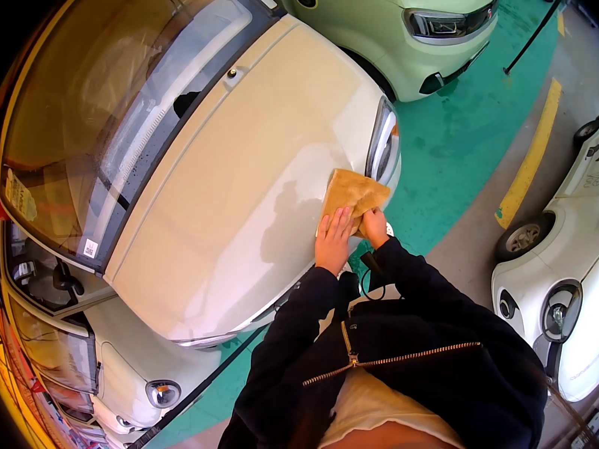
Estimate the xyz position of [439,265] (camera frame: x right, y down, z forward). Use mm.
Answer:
(871, 243, 1228)

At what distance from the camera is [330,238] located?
54.1 centimetres

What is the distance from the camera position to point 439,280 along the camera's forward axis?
0.398 m

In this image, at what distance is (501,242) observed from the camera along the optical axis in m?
0.994

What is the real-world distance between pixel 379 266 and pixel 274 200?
388 millimetres

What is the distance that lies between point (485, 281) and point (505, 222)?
1.367ft

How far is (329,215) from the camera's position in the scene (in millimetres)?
543

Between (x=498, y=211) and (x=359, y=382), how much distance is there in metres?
1.509

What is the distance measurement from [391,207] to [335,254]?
92.5 centimetres

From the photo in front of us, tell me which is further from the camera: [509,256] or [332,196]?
[509,256]

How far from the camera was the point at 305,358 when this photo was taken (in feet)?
0.946

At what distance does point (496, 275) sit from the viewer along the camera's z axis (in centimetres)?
88.3

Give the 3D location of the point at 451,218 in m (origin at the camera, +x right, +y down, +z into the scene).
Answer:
(0.915, -0.050, 1.175)

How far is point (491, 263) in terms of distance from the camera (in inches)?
40.06

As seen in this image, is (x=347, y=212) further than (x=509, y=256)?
No

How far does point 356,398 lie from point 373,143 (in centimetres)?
51.2

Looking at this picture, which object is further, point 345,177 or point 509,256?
point 509,256

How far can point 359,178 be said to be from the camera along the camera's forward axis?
1.692ft

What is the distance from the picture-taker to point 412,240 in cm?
125.2

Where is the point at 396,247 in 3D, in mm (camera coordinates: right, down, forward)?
(211, 48, 469)

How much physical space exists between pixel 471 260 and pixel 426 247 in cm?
32.5
